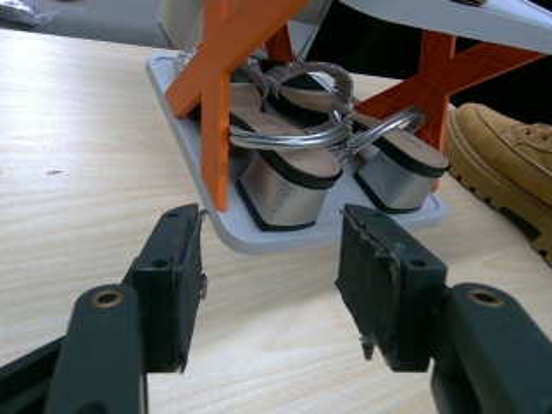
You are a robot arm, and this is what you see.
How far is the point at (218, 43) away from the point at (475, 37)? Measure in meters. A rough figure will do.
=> 0.14
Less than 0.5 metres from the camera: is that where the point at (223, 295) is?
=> Yes.
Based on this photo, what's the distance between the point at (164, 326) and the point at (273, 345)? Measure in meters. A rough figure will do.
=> 0.16
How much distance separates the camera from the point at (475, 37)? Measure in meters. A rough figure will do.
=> 0.19
